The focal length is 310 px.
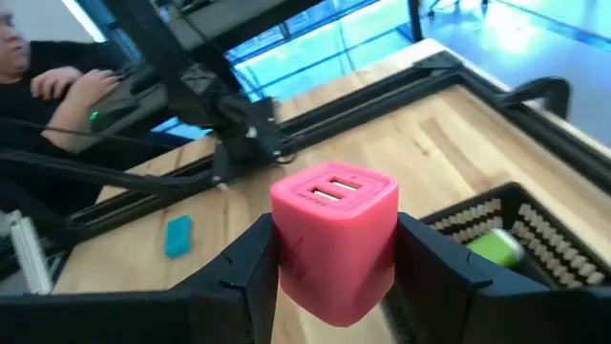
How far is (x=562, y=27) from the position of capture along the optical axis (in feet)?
6.38

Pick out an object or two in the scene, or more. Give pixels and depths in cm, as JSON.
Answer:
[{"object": "pink block", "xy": [335, 236], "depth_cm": 8.2}]

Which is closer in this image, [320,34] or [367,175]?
[367,175]

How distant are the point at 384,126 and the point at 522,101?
182 mm

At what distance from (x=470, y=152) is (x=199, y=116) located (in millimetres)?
363

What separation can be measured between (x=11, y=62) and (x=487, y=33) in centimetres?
258.3

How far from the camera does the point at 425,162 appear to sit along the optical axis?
40.4cm

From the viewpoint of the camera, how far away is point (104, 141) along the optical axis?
30.57 inches

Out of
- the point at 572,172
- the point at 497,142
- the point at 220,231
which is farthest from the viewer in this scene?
the point at 220,231

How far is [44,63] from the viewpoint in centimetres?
100.4

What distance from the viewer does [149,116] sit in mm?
763

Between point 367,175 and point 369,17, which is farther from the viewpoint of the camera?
point 369,17

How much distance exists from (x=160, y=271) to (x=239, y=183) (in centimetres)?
17.3

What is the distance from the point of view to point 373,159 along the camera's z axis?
1.452 feet

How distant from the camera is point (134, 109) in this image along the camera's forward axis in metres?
0.77

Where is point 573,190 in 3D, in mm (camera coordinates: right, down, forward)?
(262, 16, 308)

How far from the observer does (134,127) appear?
2.469 ft

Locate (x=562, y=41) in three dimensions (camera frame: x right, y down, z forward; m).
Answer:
(1.525, -0.809, 1.867)
